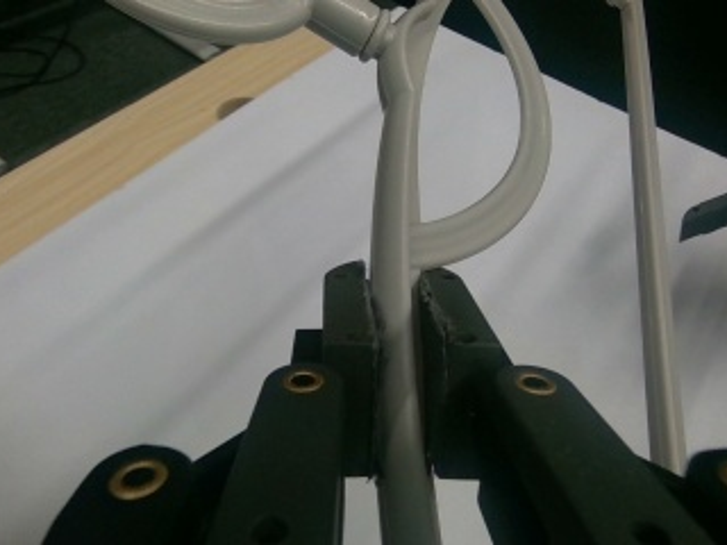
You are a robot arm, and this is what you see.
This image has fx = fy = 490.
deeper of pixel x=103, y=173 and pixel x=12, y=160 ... pixel x=12, y=160
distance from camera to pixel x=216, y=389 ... 30 cm
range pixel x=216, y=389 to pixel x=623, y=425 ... 26 cm
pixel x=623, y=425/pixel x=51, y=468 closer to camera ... pixel x=51, y=468
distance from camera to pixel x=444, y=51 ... 54 cm
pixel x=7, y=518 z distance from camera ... 25 cm
